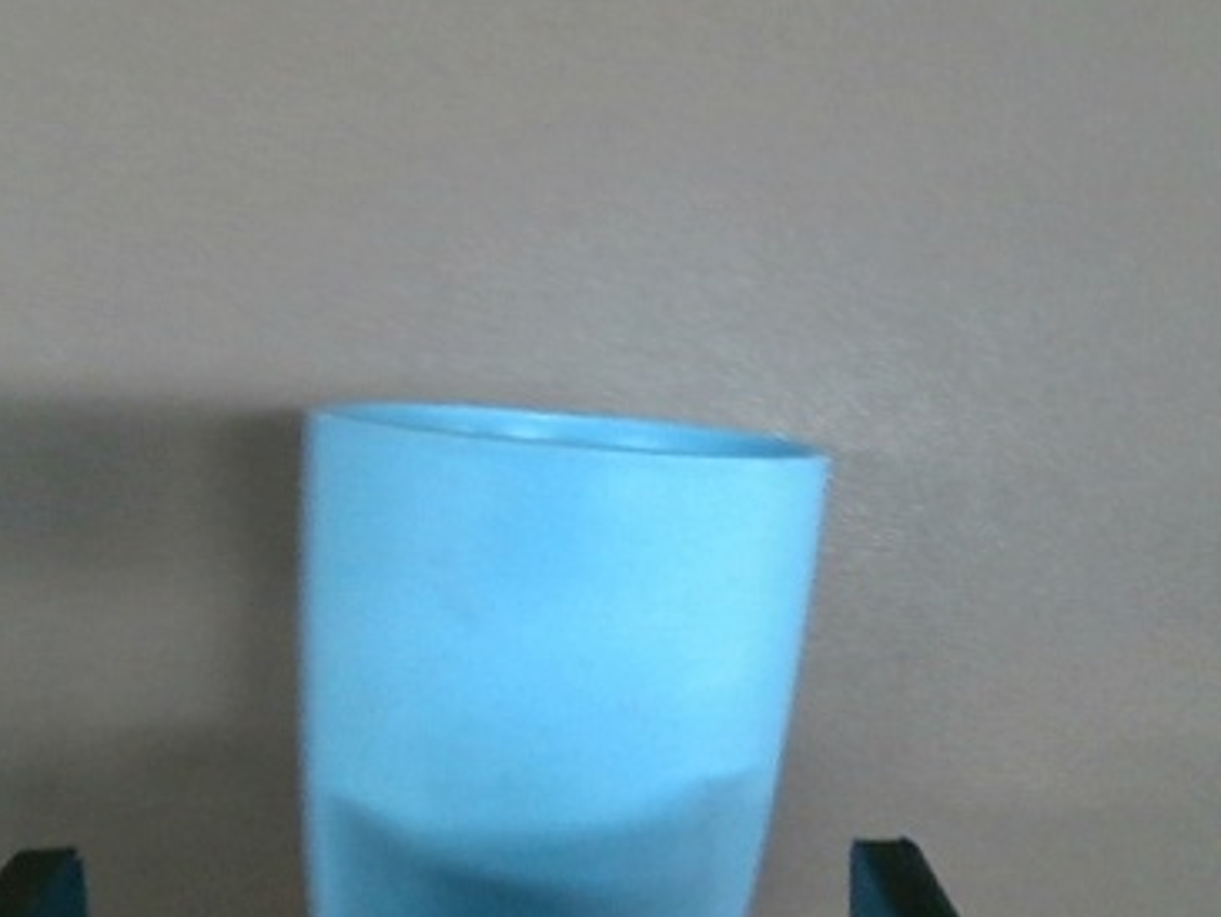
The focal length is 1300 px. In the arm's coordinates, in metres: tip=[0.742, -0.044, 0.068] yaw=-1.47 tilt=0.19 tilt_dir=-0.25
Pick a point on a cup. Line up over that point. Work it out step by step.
Cup: pixel (556, 694)
Going straight down, the gripper lands at: (471, 859)
Error right in the picture: about 0.011 m
Error up in the picture: about 0.021 m
Picture right, in the arm's axes = (cos(yaw), sin(yaw)) = (cos(-1.47), sin(-1.47)) = (0.101, -0.995)
Picture up, in the arm's axes = (-sin(yaw), cos(yaw)) = (0.995, 0.101)
Move = error right * picture right + error up * picture up = 0.011 * (0.101, -0.995) + 0.021 * (0.995, 0.101) = (0.022, -0.009) m
New position = tip + move = (0.742, -0.044) + (0.022, -0.009) = (0.764, -0.053) m
Length of the move = sqrt(0.022^2 + (-0.009)^2) = 0.024 m
Already lined up (within 0.02 m)? 0.024 >= 0.02, so no
